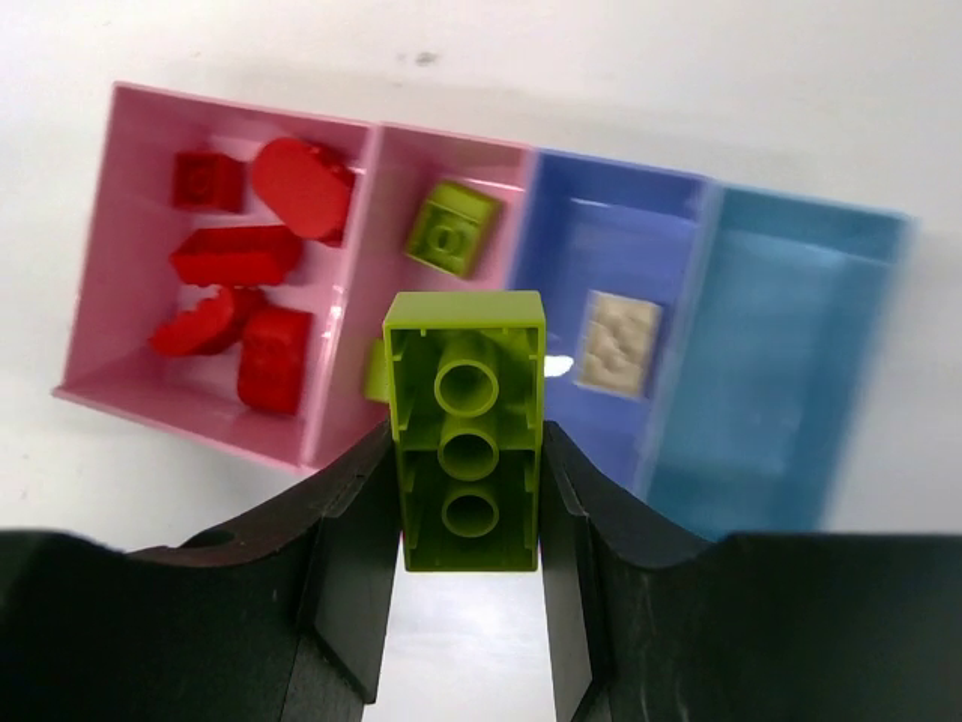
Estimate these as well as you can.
The yellow-green brick less wide than 5 centimeters?
A) Yes
B) No
Answer: A
How far is the red bricks at (241,253) away from the wide pink bin at (133,301)?
A) 1 centimeter
B) 8 centimeters
C) 3 centimeters
D) 2 centimeters
Answer: B
How much distance separates the camera from the red bricks?
A) 32 centimeters
B) 223 centimeters
C) 61 centimeters
D) 117 centimeters
Answer: A
Out of the yellow-green brick and the wide pink bin at (133,301), which one is the farther away?
A) the wide pink bin
B) the yellow-green brick
Answer: A
Based on this photo, what's the distance between the yellow-green brick at (463,429) and the light blue bin at (783,361)?
A) 3 centimeters
B) 12 centimeters
C) 23 centimeters
D) 7 centimeters
Answer: C
